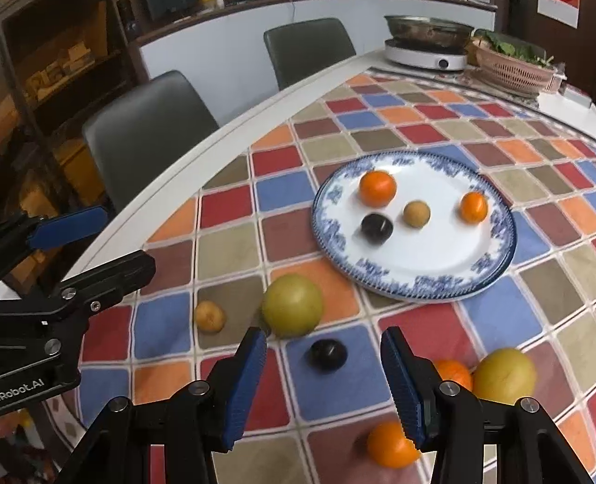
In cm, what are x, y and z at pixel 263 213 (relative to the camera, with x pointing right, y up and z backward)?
(-4.0, 3.3, -32.8)

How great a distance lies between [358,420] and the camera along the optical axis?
6.73 inches

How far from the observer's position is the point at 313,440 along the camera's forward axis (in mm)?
167

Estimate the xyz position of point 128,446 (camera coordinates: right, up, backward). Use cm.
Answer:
(-4.6, -5.2, -5.1)

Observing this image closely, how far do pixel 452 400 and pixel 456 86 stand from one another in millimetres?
722

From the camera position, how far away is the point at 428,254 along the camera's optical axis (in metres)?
0.248

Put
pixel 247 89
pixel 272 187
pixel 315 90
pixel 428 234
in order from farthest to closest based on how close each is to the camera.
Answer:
pixel 247 89 → pixel 315 90 → pixel 272 187 → pixel 428 234

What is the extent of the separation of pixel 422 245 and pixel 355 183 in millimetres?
110

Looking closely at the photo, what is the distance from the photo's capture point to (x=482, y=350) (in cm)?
18.2

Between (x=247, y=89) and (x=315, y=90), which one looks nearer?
(x=315, y=90)

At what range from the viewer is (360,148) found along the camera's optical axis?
38.6cm

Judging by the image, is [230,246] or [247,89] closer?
[230,246]

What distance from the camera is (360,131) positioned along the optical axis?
0.421 meters

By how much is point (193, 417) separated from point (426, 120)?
1.673 feet

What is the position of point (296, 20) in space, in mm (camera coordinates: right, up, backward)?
(-37, 1072, -1086)

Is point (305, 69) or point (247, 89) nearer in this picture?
point (305, 69)

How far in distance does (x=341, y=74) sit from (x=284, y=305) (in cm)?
65.8

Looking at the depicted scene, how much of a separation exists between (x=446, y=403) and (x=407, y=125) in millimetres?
446

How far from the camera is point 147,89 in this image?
0.680m

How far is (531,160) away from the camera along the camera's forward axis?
1.069 ft

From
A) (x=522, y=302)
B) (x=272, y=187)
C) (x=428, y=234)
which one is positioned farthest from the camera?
(x=272, y=187)

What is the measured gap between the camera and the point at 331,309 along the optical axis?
23.4cm
